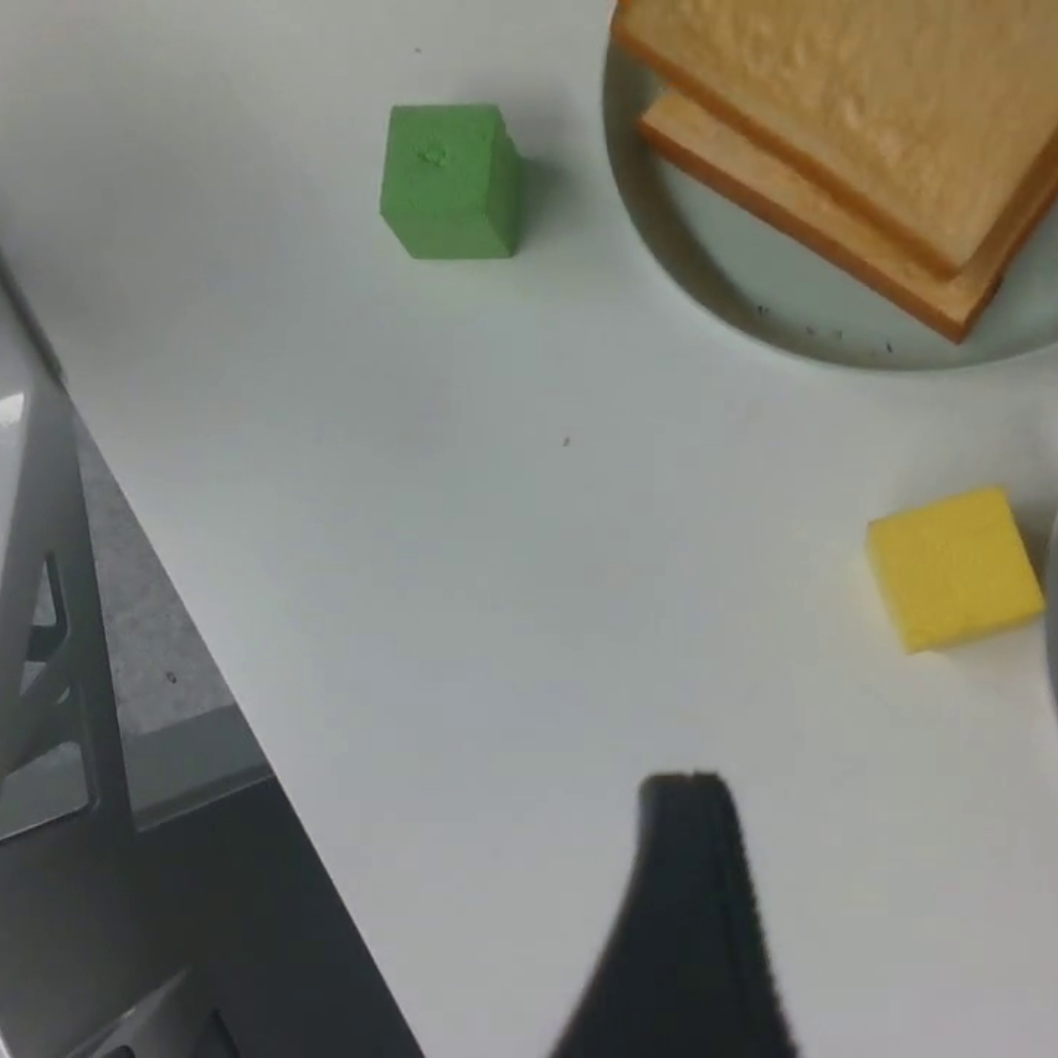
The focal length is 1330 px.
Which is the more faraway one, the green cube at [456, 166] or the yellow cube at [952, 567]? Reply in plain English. As for the green cube at [456, 166] and the yellow cube at [952, 567], the farther away is the green cube.
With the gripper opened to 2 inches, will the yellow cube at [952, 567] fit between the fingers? Yep.
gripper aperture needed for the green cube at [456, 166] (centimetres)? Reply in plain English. A grasp on the green cube at [456, 166] requires a jaw opening of about 4.4 centimetres.
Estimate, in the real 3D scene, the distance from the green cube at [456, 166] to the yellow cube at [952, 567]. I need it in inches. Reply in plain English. The vector from the green cube at [456, 166] to the yellow cube at [952, 567] has a length of 7.3 inches.
